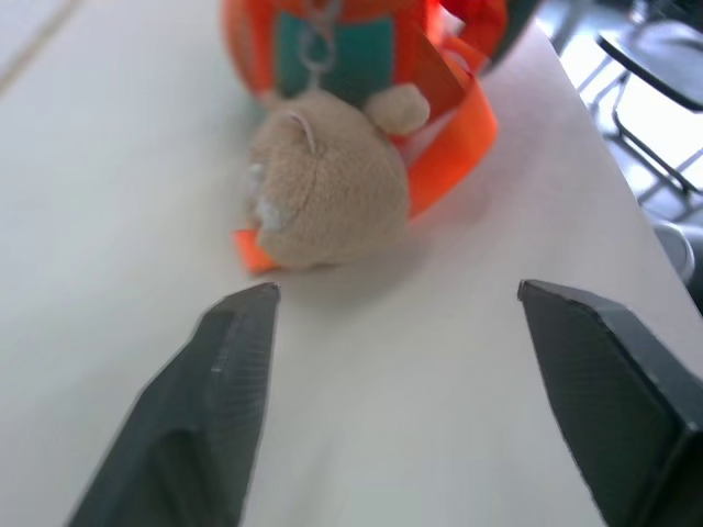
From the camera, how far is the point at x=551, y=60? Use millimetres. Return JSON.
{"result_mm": 350}
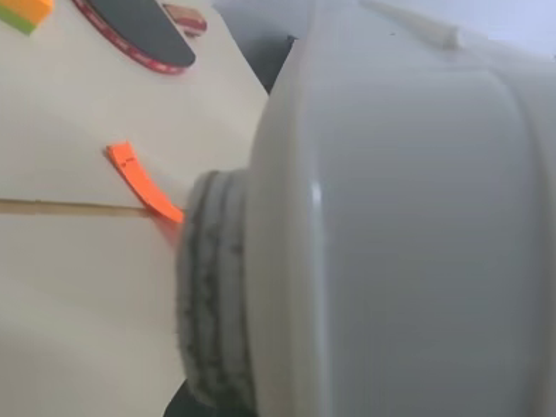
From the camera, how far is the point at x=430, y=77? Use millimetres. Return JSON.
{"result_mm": 63}
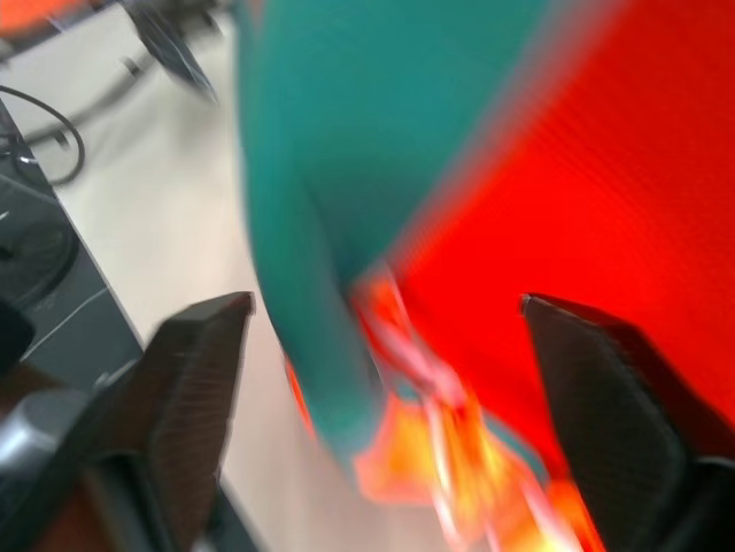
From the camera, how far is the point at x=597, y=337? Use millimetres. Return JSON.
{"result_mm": 72}
